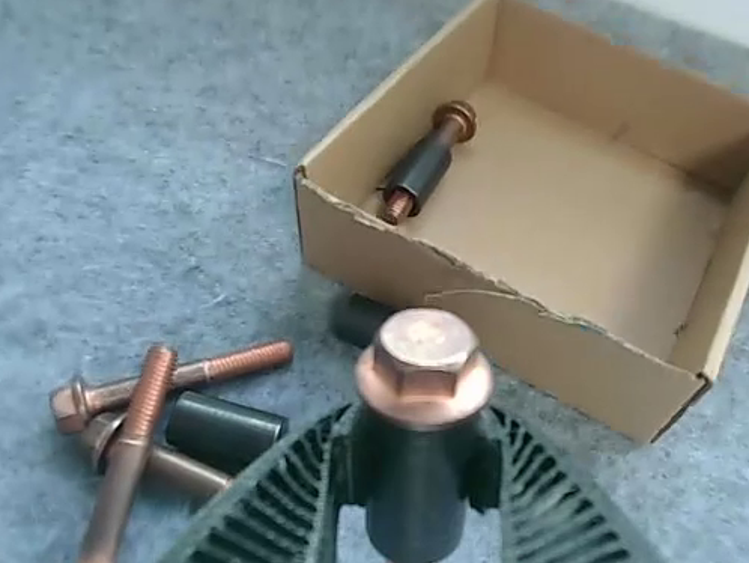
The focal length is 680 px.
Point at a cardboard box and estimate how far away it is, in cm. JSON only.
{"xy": [590, 232], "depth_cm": 30.9}
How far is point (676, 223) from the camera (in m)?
0.321
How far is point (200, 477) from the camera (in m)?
0.214
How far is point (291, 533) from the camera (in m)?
0.090
